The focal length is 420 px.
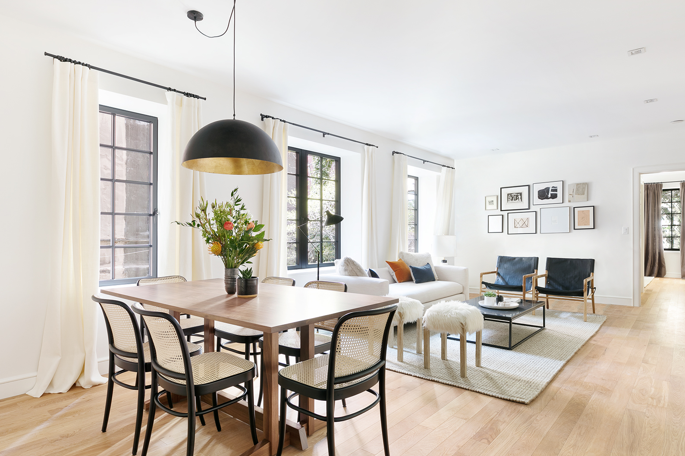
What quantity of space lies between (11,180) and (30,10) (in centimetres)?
117

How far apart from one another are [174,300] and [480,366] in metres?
2.55

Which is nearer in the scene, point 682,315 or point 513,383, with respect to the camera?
point 513,383

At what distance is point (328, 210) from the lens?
19.4 feet

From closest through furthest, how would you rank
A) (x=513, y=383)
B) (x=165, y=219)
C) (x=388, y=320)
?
(x=388, y=320)
(x=513, y=383)
(x=165, y=219)

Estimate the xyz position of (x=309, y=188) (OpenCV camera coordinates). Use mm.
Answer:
(-451, -542, 5682)

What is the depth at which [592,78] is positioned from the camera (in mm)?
3944

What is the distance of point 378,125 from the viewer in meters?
5.74

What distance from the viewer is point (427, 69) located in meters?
3.74

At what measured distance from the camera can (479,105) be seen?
4.78 m

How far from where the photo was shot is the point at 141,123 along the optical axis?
3995mm

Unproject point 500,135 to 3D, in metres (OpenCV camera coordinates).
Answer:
(2.38, -1.38, 6.24)

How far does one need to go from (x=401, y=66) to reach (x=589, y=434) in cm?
305

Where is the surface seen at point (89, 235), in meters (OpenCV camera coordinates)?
(-1.95, 0.06, 3.24)

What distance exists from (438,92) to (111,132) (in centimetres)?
318

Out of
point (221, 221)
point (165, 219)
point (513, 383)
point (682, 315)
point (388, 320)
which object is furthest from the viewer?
point (682, 315)

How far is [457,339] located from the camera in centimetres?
439

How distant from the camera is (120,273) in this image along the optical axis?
378 cm

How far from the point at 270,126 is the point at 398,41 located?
1864 millimetres

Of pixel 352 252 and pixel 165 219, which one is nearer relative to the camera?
pixel 165 219

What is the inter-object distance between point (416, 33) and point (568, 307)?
5.12 metres

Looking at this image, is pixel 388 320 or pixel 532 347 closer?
pixel 388 320

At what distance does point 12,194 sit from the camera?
2.99 meters
